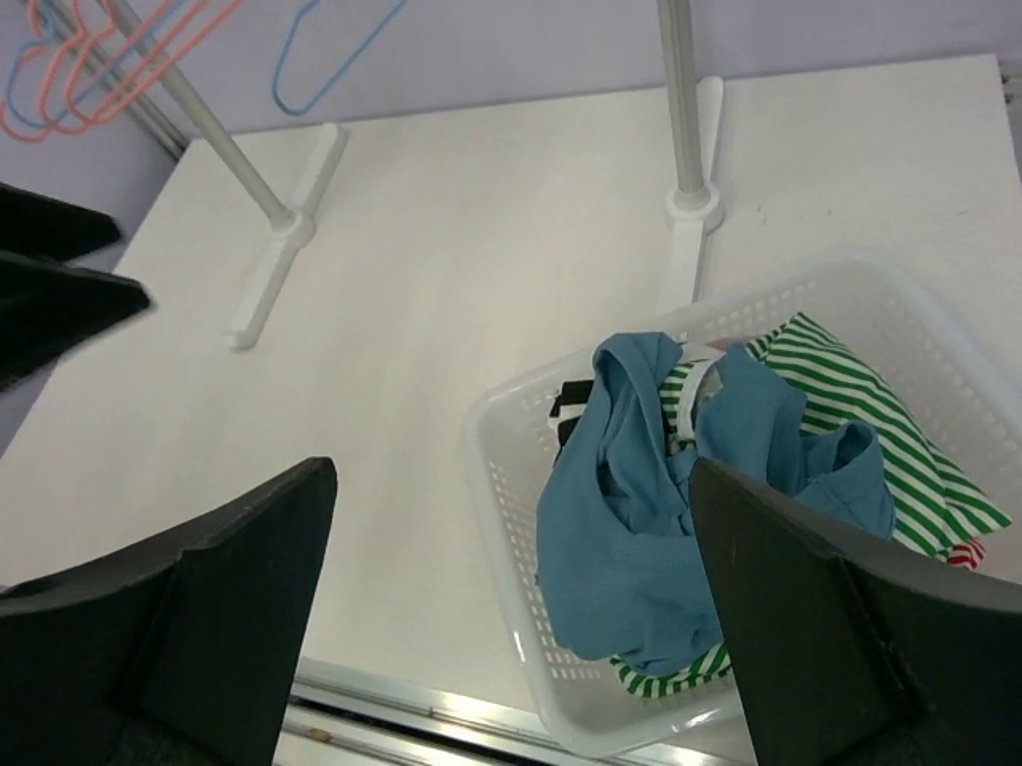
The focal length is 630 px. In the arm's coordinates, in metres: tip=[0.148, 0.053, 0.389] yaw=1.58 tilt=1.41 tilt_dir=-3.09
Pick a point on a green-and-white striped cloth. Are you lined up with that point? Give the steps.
Green-and-white striped cloth: at (877, 410)
Going straight down, the gripper lands at: (638, 633)
Gap right in the image ≈ 0.154 m
Gap up in the image ≈ 0.116 m
Image right, in the arm's axes = (cos(yaw), sin(yaw)) = (cos(1.58), sin(1.58)) = (-0.009, 1.000)
Image up, in the arm's axes = (-sin(yaw), cos(yaw)) = (-1.000, -0.009)
Move = gap right * image right + gap up * image up = 0.154 * (-0.009, 1.000) + 0.116 * (-1.000, -0.009) = (-0.117, 0.153) m
Goal = tip + move = (0.148, 0.053) + (-0.117, 0.153) = (0.031, 0.206) m
Distance to move = sqrt((-0.117)^2 + 0.153^2) = 0.193 m
Lined up (within 0.02 m)? 0.193 >= 0.02, so no
